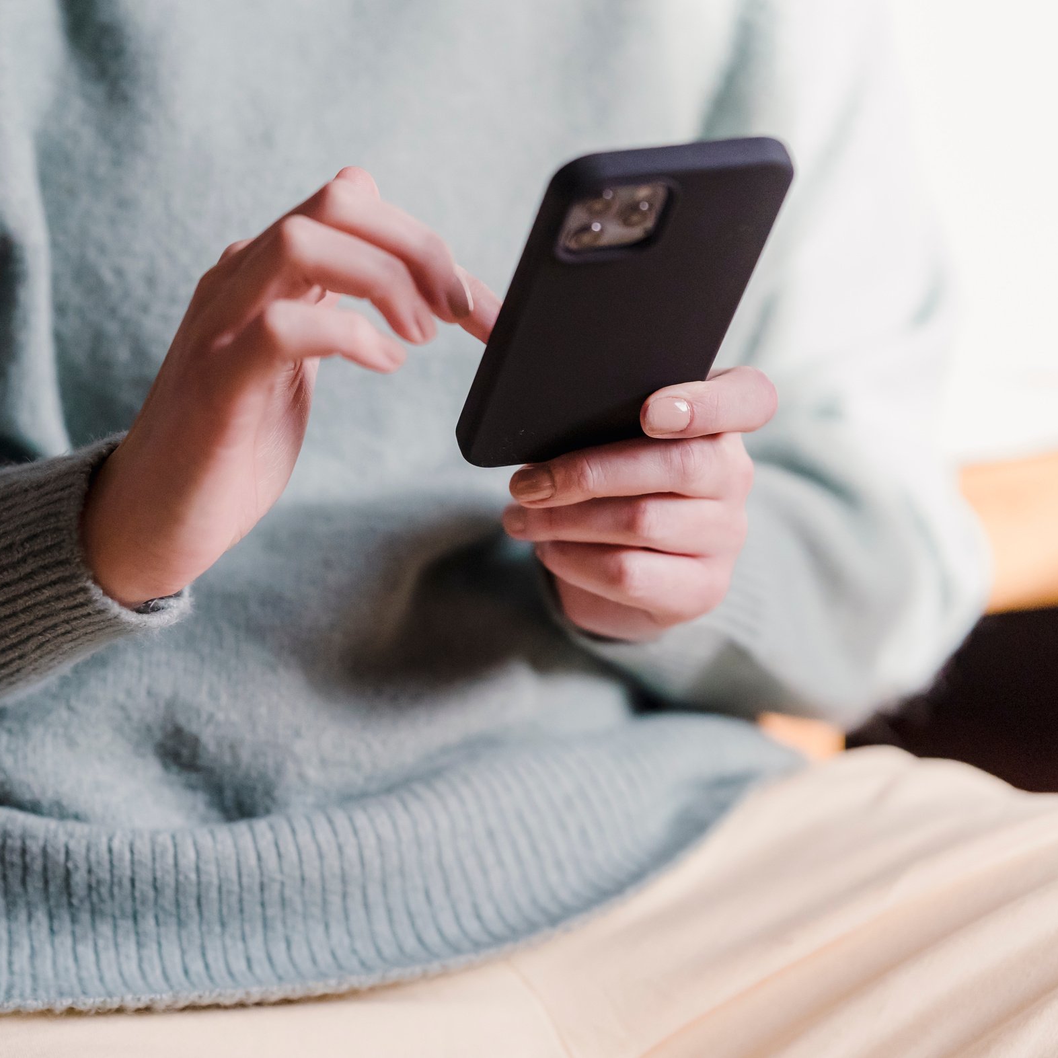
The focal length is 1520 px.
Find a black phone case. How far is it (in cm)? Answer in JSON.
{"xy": [622, 300], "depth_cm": 48.8}
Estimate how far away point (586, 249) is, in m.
0.464
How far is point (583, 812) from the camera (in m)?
0.684
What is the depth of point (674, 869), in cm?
67.8
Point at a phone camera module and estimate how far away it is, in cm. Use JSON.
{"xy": [613, 218], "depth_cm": 45.8}
